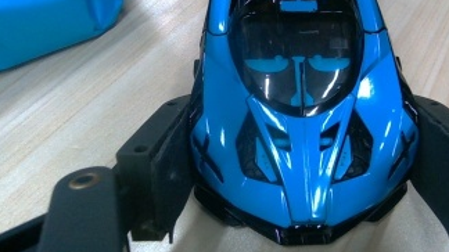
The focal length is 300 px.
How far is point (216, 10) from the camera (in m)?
0.097
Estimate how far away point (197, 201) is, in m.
0.097
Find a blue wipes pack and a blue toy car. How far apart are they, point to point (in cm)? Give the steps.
Blue wipes pack: pixel (50, 0), depth ≈ 10.5 cm
Blue toy car: pixel (304, 112), depth ≈ 7.9 cm
Offset in the image plane ≈ 9.4 cm
Depth offset = 10.5 - 7.9 = 2.6 cm
Total distance = √(offset in the image plane² + depth offset²) = √(9.4² + 2.6²) = 9.8 cm
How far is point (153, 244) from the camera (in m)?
0.087
